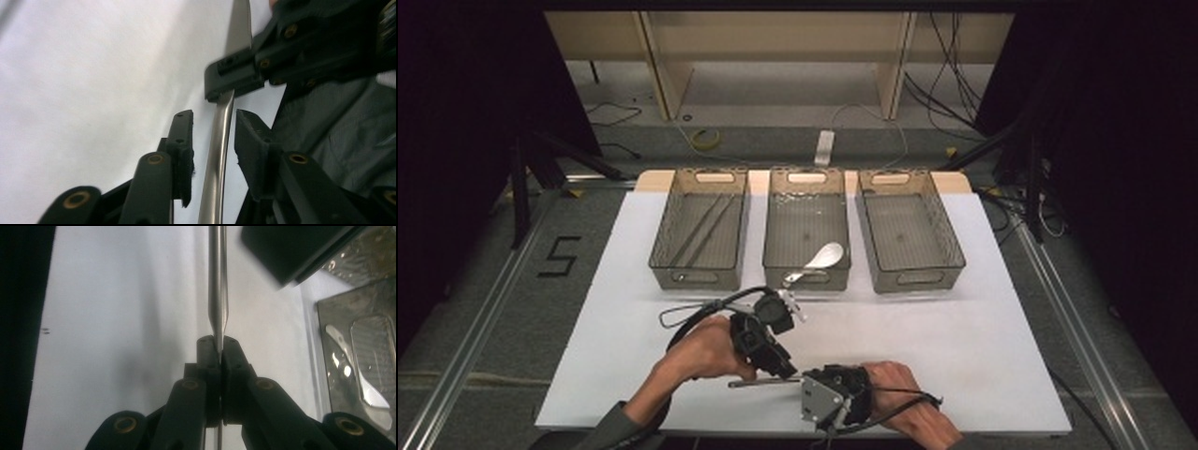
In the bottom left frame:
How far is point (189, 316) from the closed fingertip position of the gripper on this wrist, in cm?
3.2

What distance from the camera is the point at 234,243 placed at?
172 millimetres

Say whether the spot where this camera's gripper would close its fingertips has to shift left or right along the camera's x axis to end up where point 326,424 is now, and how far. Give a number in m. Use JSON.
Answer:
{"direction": "right", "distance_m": 0.026}

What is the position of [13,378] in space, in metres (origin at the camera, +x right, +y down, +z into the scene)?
(-0.074, 0.016, 0.081)

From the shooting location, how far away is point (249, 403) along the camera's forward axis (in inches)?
2.68

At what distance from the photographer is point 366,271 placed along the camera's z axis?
264 millimetres

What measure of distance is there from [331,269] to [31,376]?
0.318m

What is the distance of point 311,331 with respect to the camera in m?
0.219

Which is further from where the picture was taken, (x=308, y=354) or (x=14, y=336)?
(x=308, y=354)

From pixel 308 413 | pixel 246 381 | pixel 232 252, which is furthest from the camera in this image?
pixel 308 413

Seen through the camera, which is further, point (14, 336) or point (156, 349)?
point (156, 349)

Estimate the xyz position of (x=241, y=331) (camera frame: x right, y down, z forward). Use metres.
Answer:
(0.034, -0.005, 0.158)

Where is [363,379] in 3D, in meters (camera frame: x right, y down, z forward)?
(0.154, 0.039, 0.187)

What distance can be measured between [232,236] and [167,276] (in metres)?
0.080

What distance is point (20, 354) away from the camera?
0.083 meters

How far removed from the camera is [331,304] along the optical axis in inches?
8.59

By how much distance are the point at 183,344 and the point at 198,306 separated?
2.9cm

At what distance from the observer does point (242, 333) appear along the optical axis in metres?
0.158

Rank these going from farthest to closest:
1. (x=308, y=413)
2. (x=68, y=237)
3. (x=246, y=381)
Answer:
1. (x=308, y=413)
2. (x=68, y=237)
3. (x=246, y=381)

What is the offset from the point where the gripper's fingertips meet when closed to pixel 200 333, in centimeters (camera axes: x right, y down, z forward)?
(-0.7, -1.0, 2.3)

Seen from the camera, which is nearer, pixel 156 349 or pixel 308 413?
pixel 156 349

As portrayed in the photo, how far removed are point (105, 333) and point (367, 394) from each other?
0.224 metres

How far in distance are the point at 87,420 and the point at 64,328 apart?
0.043 metres

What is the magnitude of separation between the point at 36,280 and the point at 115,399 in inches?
2.58

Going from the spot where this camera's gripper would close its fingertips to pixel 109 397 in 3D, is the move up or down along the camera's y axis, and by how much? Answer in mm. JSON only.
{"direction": "down", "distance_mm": 22}

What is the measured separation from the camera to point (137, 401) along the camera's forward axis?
4.14 inches

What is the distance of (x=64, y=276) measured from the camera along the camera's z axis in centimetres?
9.7
